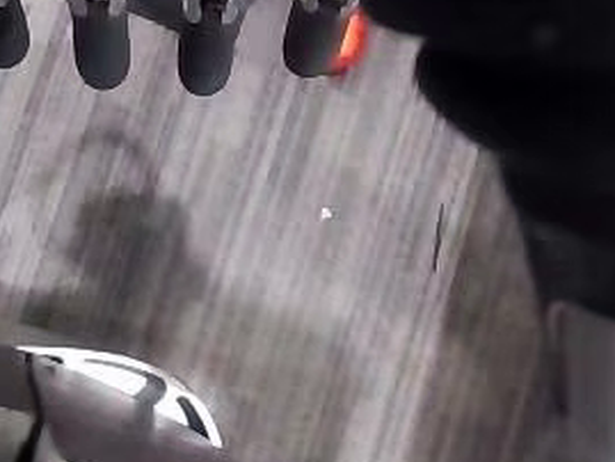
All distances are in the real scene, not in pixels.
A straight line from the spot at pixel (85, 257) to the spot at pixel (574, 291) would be 0.504 m long.
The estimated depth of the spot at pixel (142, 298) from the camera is 0.565 m.
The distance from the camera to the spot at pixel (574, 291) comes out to 0.090 m.
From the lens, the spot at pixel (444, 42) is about 0.073 m away.
